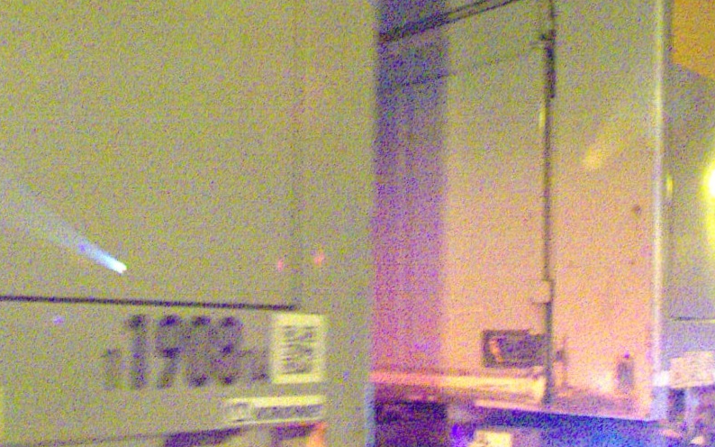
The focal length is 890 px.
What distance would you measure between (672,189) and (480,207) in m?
0.81

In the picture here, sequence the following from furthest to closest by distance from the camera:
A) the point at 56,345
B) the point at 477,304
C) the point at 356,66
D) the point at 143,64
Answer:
the point at 477,304 → the point at 356,66 → the point at 143,64 → the point at 56,345

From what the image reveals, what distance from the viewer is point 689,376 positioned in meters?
3.55

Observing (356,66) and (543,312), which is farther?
(543,312)

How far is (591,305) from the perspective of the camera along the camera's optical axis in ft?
11.7

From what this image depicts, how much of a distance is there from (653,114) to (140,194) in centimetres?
228

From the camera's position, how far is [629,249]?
3464 mm

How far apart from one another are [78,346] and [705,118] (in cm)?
288

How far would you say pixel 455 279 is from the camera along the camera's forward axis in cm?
404

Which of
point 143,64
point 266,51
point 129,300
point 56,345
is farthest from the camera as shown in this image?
point 266,51

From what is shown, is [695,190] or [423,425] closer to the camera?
[695,190]

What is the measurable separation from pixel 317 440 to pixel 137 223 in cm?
324

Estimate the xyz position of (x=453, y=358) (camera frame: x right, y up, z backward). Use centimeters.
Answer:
(42, -59, -402)

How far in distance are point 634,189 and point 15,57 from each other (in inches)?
102

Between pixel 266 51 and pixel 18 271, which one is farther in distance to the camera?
pixel 266 51

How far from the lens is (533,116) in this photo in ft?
12.6

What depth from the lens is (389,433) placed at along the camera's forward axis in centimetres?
406

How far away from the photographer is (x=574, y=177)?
3691mm

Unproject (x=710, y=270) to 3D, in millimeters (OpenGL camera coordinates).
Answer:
(1394, -196, -3735)

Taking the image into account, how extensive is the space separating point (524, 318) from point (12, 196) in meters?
2.65

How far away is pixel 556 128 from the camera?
12.4 feet

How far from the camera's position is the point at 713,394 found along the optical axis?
369 cm

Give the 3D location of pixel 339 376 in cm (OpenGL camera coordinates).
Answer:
(-9, -74, -445)
